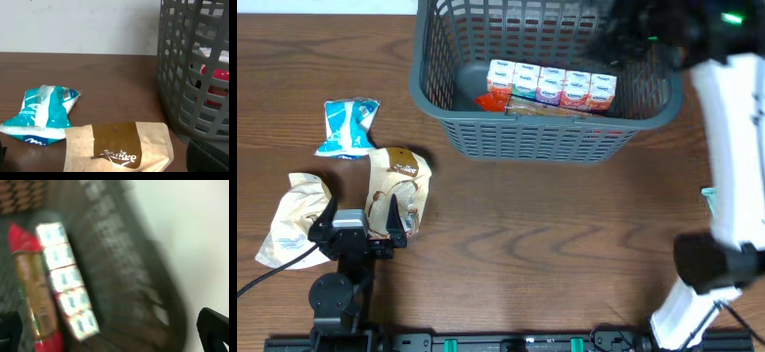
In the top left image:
Give me the range from the camera to the basket at (217, 64).
1. 15.1cm 2. 22.0cm
Answer: 2
Give me the range from the camera to the point at (53, 52).
1. 61.0cm 2. 292.2cm 3. 133.5cm
Answer: 1
Give me the range from the camera to the point at (26, 92).
1. 9.0cm 2. 18.1cm 3. 4.5cm 4. 36.6cm
Answer: 4
Give me the range from the camera to the point at (205, 27).
1. 22.5cm 2. 33.3cm 3. 73.0cm 4. 49.3cm
Answer: 1
Give me the range from the camera to the point at (33, 162).
1. 39.6cm 2. 26.6cm 3. 12.0cm 4. 17.9cm
Answer: 2
Give me the range from the camera to the point at (113, 69).
1. 103.2cm 2. 27.8cm 3. 53.5cm 4. 14.4cm
Answer: 3
Tell me the distance between the camera and the point at (220, 143).
1. 15.8cm 2. 30.4cm
Answer: 2
